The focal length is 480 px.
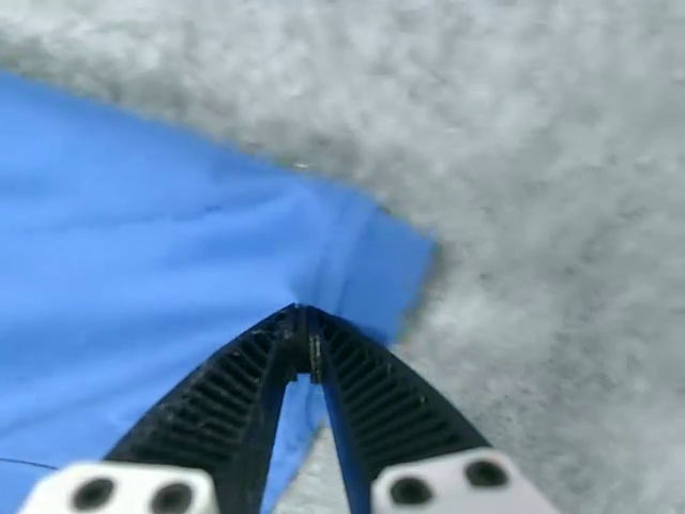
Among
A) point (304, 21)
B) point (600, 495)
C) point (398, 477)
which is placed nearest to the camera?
point (398, 477)

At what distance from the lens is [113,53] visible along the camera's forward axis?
0.395 ft

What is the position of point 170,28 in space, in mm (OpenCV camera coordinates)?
(-40, -53, 117)

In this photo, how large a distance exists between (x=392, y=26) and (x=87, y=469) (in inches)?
4.23

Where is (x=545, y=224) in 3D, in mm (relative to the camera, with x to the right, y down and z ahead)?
(56, -7, 131)

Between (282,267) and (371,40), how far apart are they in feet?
0.20

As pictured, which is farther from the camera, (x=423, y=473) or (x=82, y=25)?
(x=82, y=25)

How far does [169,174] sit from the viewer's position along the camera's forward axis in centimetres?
12.5

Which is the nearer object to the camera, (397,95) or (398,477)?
(398,477)

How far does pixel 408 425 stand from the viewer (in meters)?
0.09

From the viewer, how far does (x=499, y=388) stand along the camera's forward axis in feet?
0.51

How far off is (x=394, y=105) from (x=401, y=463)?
0.08 m

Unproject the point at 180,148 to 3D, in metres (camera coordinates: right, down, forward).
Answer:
(-0.039, -0.026, 0.123)

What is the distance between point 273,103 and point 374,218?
0.04 metres

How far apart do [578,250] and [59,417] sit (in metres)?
0.16

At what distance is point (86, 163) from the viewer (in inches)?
4.87

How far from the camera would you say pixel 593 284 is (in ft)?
0.45

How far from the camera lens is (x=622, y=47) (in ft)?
0.37

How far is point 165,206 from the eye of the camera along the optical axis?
12.8 cm

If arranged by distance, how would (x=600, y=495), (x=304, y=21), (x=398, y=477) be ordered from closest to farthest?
1. (x=398, y=477)
2. (x=304, y=21)
3. (x=600, y=495)

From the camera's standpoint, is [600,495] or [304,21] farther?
[600,495]

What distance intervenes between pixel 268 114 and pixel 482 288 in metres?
0.08

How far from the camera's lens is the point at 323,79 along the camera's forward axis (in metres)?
0.12
